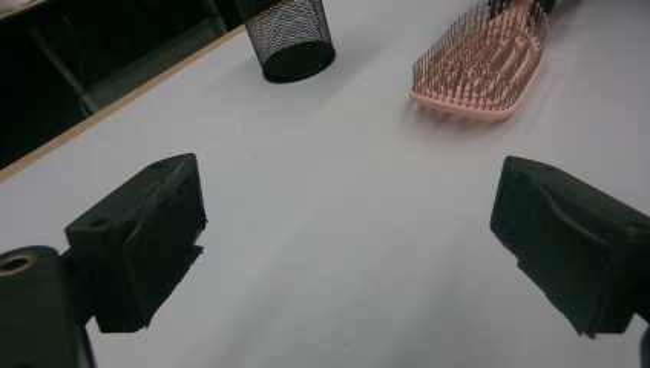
Can you see the pink hairbrush?
Yes.
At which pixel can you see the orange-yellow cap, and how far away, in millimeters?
Not in the image.
